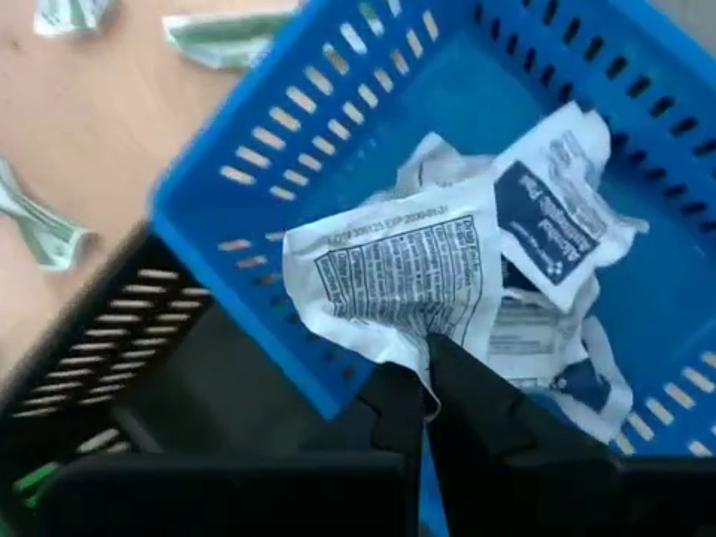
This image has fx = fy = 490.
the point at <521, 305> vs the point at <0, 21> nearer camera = point at <521, 305>
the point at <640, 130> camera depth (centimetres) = 12.3
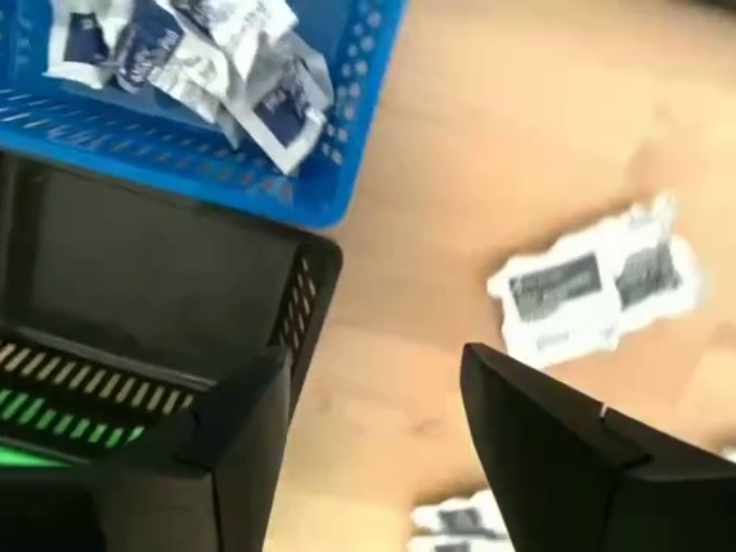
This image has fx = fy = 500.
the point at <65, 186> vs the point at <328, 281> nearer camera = point at <328, 281>
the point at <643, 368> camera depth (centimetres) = 23.6
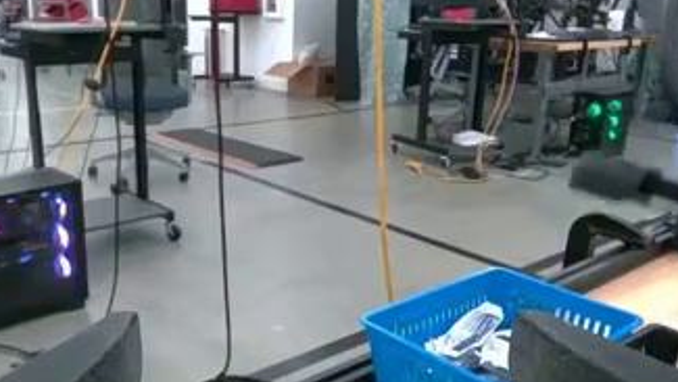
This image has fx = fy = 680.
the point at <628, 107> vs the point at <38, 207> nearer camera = point at <38, 207>
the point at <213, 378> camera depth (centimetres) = 182.0
